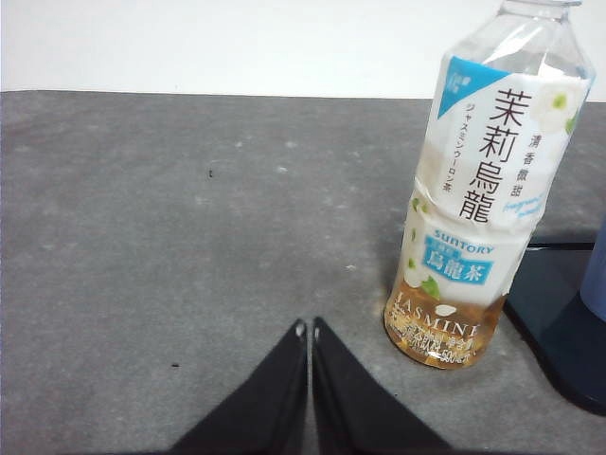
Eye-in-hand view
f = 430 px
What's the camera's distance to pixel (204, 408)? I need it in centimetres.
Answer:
roughly 22.8 cm
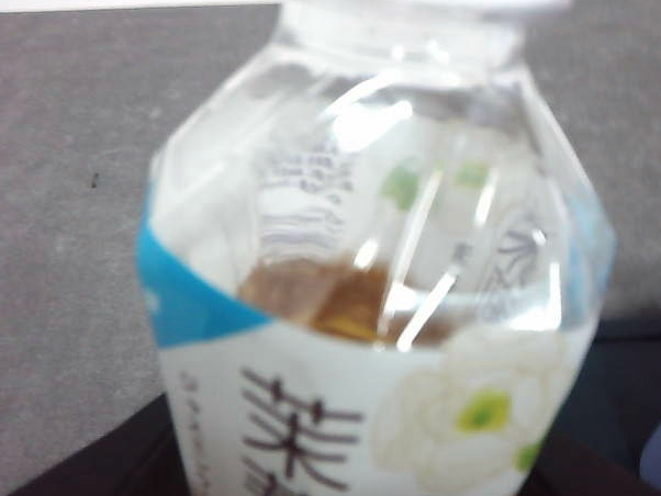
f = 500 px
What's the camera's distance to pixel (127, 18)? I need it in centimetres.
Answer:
roughly 53.5 cm
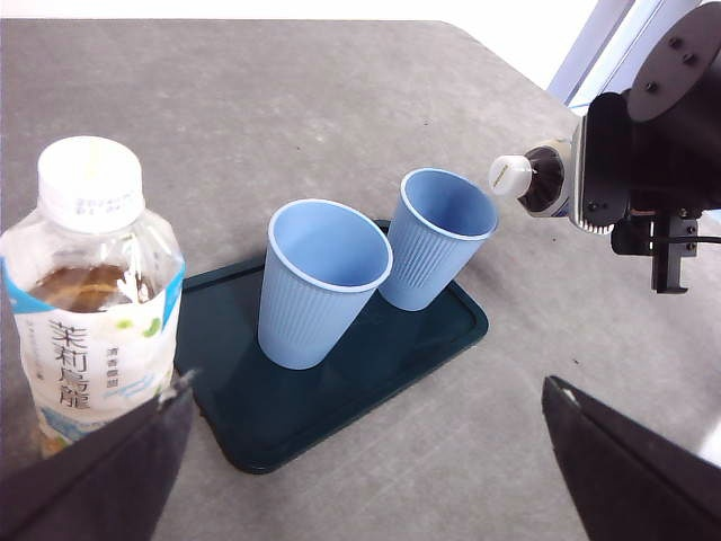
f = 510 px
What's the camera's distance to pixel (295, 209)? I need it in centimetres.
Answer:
roughly 34.3 cm
